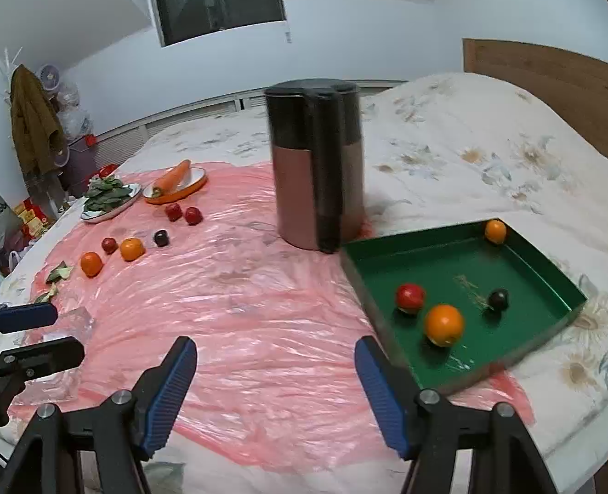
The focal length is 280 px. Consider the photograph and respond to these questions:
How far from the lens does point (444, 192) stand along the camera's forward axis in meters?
0.52

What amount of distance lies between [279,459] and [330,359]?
4.03 inches

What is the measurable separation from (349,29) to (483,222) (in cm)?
192.9

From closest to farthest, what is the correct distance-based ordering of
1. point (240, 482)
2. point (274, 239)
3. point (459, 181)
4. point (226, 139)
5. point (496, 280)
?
1. point (240, 482)
2. point (496, 280)
3. point (274, 239)
4. point (459, 181)
5. point (226, 139)

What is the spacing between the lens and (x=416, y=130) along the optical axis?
825mm

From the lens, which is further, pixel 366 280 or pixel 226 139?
pixel 226 139

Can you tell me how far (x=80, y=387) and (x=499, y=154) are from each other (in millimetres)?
969

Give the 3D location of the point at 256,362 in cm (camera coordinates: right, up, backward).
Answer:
(-4.4, -10.9, -24.8)

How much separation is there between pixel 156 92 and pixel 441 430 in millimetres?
2373

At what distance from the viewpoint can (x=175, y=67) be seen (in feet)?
5.36

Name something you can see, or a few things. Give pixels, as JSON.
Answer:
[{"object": "jug", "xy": [315, 167]}, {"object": "tray", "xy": [555, 275]}]

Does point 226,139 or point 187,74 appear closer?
point 226,139

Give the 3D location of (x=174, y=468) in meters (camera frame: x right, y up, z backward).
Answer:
(-0.100, -0.179, -0.158)

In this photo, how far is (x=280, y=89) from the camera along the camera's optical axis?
0.32 metres

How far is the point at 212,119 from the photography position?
4.488ft

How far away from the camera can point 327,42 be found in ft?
5.39

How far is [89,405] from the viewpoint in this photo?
0.20 meters

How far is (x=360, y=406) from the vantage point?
0.20m
